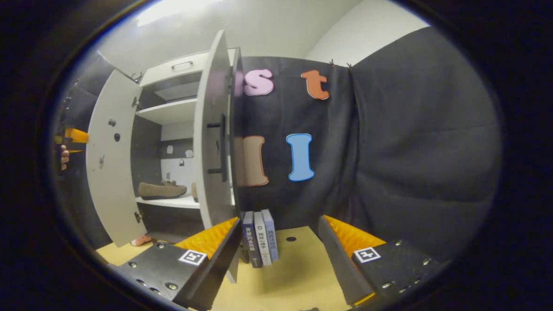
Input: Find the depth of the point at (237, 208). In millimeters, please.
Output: 484 mm
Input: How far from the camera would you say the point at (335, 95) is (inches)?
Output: 36.5 in
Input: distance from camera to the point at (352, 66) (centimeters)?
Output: 93.8 cm
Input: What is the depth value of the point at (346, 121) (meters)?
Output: 0.909 m
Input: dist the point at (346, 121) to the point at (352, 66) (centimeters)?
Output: 62.4 cm
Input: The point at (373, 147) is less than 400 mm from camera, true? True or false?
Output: false
